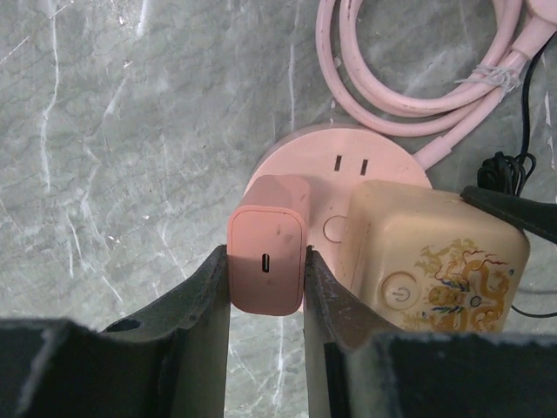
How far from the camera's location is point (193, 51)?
19.4 cm

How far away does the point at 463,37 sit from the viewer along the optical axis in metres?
0.186

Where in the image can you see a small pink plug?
[267,261]

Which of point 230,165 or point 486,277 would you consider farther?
point 230,165

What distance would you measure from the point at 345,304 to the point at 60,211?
20.0 cm

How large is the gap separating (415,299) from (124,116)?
0.568 ft

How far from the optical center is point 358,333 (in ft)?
0.232

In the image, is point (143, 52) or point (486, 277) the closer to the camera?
point (486, 277)

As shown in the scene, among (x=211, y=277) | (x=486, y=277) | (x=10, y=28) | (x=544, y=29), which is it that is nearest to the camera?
(x=211, y=277)

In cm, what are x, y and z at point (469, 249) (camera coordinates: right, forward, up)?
(6.6, 12.7, -1.4)

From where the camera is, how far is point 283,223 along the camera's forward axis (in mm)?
125

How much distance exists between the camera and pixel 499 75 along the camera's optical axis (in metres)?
0.179

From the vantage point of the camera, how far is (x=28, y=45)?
0.648ft

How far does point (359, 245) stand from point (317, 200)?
4.2cm

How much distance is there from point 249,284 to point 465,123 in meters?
0.137

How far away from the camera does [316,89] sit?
197 millimetres

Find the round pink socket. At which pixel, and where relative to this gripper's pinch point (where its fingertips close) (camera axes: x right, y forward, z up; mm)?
(354, 152), offset (38, 27, 45)

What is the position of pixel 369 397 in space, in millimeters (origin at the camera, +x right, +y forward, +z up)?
(10, 40, -20)

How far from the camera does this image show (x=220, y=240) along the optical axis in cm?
22.6
